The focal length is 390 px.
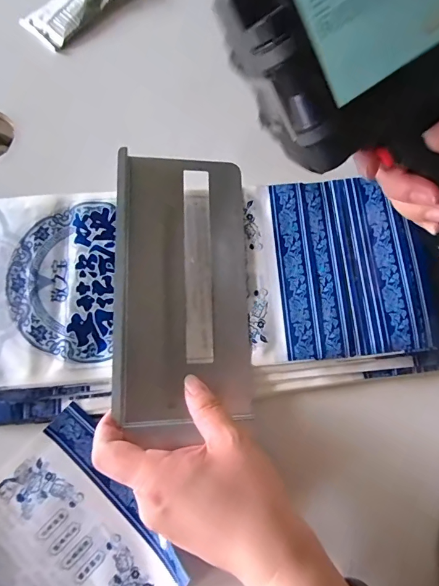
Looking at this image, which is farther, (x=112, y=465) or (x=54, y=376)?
(x=54, y=376)

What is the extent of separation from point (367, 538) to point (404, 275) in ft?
0.661

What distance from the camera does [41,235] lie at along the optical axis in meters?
0.319

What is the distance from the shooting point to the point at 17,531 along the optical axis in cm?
28.0

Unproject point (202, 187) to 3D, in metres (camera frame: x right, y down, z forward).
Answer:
(-0.014, -0.089, 0.334)

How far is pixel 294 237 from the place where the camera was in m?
0.324

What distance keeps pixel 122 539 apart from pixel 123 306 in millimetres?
165

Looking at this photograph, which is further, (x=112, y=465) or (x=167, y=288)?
(x=167, y=288)

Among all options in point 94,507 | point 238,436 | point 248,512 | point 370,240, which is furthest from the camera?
point 370,240

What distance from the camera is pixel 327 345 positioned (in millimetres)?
299

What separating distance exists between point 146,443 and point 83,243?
16.1 cm

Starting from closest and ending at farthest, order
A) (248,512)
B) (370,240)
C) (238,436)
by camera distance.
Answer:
1. (248,512)
2. (238,436)
3. (370,240)

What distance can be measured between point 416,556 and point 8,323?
347mm

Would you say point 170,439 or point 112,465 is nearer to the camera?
point 112,465

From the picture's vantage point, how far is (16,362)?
293mm

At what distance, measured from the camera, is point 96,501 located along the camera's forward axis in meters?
0.289

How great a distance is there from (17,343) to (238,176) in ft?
0.715

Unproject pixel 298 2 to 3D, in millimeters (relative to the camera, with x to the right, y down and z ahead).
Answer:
(33, -121, 162)

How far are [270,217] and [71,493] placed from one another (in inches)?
10.23

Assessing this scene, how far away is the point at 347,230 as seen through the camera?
320mm

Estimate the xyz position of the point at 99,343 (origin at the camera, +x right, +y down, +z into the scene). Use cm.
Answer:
(-8.9, 3.8, 30.0)

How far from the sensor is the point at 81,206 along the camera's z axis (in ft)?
1.068

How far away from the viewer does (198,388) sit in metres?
0.285
